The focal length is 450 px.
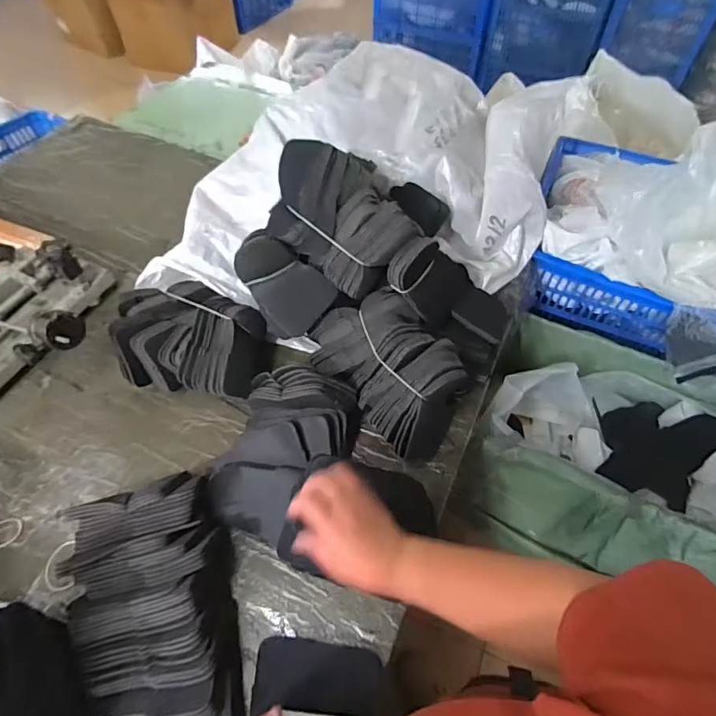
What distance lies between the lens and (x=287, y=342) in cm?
81.4

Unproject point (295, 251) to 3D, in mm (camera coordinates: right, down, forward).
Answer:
(-92, -162, 684)

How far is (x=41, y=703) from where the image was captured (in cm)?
50.7

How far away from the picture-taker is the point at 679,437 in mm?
920

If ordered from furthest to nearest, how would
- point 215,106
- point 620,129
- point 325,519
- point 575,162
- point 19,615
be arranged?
point 620,129
point 215,106
point 575,162
point 19,615
point 325,519

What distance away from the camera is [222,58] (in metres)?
2.013

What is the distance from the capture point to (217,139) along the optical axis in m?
1.248

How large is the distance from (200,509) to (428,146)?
2.317ft

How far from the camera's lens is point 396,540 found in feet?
1.489

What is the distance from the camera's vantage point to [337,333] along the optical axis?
703 millimetres

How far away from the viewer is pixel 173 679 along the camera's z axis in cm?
51.3

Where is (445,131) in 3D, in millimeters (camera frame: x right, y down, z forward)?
(175, -449, 864)

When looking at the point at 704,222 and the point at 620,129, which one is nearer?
the point at 704,222

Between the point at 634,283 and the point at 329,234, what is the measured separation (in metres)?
0.609

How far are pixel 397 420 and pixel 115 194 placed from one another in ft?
2.978

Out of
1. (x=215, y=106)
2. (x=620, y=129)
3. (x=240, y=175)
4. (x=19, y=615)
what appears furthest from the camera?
(x=620, y=129)

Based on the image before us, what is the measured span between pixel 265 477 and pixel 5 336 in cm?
51.7

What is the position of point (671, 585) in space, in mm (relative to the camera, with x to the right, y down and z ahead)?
(219, 158, 307)

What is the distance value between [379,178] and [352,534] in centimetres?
62.3

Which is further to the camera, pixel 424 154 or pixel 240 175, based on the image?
pixel 240 175

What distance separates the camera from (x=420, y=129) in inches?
32.47

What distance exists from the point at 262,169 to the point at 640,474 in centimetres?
99.4

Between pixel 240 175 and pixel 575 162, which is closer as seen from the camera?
pixel 240 175
